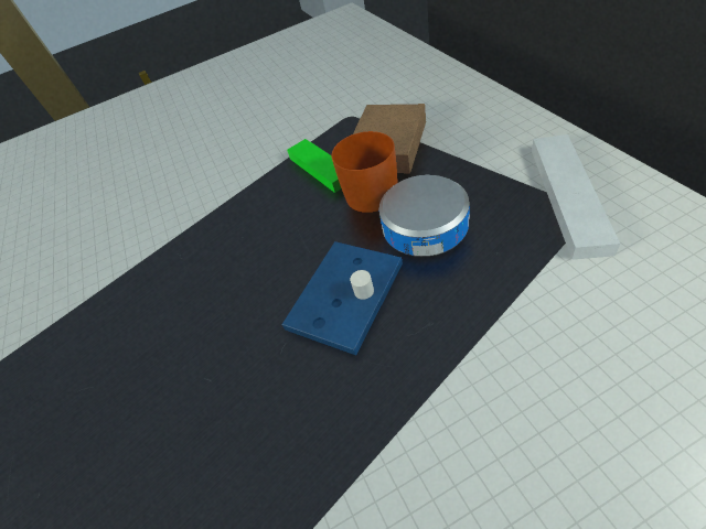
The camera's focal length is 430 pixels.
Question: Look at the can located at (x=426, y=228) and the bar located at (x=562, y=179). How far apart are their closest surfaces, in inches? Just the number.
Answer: 3.2

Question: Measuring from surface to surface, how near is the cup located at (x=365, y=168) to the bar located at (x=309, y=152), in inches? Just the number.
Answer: 0.2

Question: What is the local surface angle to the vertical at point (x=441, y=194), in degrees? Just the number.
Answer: 90

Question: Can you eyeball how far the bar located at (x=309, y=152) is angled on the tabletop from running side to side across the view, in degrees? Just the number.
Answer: 52

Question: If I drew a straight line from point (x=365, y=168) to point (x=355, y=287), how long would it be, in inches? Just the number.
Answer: 7.0

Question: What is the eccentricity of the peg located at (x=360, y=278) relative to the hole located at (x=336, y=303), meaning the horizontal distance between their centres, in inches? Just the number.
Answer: 1.1

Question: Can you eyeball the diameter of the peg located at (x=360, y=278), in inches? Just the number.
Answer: 0.7

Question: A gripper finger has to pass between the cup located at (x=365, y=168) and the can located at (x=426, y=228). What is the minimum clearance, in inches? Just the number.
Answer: 0.3

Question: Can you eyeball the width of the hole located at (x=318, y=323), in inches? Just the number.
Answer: 0.4

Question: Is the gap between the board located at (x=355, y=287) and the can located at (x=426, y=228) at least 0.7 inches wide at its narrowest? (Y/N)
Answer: N

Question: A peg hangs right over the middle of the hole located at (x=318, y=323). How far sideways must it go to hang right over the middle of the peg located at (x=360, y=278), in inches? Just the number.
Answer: 1.9

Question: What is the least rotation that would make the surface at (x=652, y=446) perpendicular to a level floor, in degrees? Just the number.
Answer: 90

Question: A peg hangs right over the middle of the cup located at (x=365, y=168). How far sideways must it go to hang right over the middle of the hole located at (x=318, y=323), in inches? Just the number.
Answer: 6.9

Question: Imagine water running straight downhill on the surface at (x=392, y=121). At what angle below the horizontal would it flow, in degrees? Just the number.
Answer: 0

